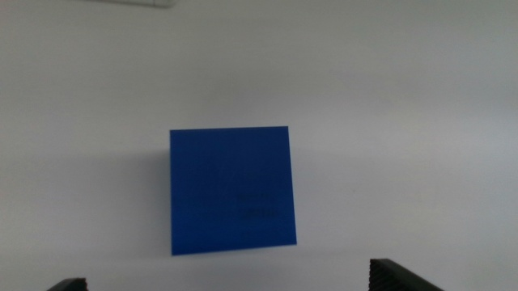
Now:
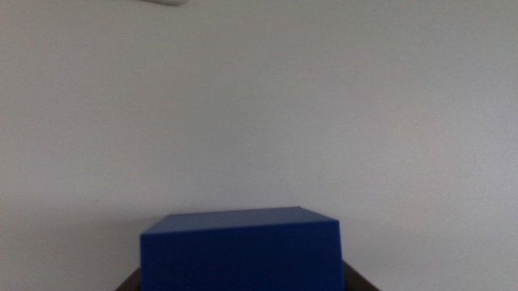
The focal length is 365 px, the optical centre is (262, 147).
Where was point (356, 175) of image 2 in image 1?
[320, 95]
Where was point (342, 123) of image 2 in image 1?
[307, 58]
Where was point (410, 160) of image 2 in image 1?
[357, 82]
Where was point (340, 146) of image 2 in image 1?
[307, 75]
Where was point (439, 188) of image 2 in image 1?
[379, 100]
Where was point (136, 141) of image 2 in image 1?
[163, 80]
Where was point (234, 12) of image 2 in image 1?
out of view
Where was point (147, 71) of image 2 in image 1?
[168, 31]
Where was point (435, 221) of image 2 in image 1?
[378, 124]
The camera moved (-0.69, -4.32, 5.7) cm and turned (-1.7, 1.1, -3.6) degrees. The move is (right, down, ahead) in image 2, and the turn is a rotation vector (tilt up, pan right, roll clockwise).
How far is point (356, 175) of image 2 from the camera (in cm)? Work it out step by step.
Match in image 1: (320, 95)
Lens distortion: small
Without the rotation = (320, 95) rotated by (1.7, -1.1, 3.6) degrees = (317, 88)
Disparity in y = 88 - 175 = -87 px
Pixels from centre = 88 - 147 = -59 px
Depth = (focal length * move down - pixels from centre * move ahead) / disparity = (365 * (-4.32) - (-59) * 5.7) / (-87) = (-1576.8 - (-336.3)) / (-87) = -1240.5 / (-87) = 14.3 cm
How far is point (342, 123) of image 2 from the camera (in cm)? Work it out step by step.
Match in image 1: (307, 58)
Lens distortion: small
Without the rotation = (307, 58) rotated by (1.7, -1.1, 3.6) degrees = (306, 49)
Disparity in y = 49 - 123 = -74 px
Pixels from centre = 49 - 147 = -98 px
Depth = (focal length * move down - pixels from centre * move ahead) / disparity = (365 * (-4.32) - (-98) * 5.7) / (-74) = (-1576.8 - (-558.6)) / (-74) = -1018.2 / (-74) = 13.8 cm
